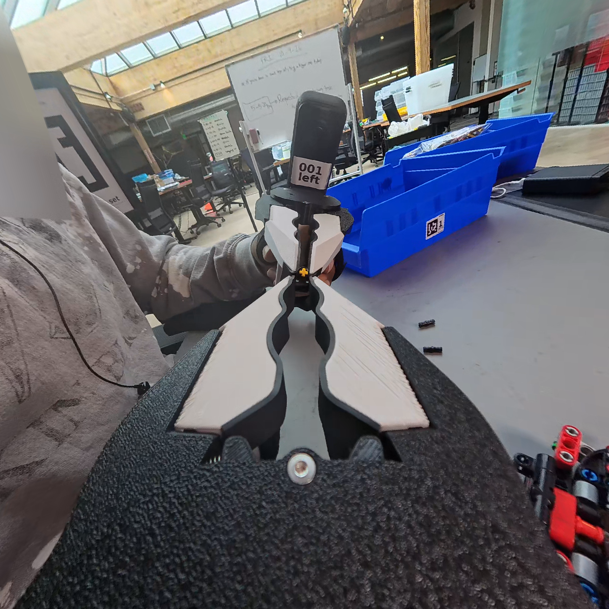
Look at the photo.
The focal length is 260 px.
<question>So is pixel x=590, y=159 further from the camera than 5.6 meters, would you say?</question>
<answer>No.</answer>
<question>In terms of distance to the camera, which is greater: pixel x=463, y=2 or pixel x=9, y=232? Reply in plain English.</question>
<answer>Pixel x=463, y=2 sits farther back.</answer>
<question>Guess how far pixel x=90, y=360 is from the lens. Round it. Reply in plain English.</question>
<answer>Pixel x=90, y=360 sits about 0.2 meters away.</answer>
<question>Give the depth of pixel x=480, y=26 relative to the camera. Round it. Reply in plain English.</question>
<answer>Its depth is about 4.7 meters.</answer>
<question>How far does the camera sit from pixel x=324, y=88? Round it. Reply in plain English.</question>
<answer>Somewhere near 2.1 meters.</answer>
